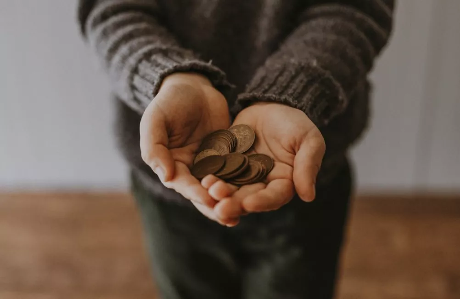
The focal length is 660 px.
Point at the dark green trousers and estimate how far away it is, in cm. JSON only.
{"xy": [248, 247], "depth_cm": 76.7}
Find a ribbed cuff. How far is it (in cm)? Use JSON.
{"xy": [295, 90], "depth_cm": 60.8}
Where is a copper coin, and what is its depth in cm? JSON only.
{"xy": [208, 166], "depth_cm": 57.3}
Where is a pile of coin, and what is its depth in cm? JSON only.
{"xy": [231, 158], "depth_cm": 57.9}
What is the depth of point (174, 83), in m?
0.597
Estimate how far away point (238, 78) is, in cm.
69.9
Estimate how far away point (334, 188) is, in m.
0.770
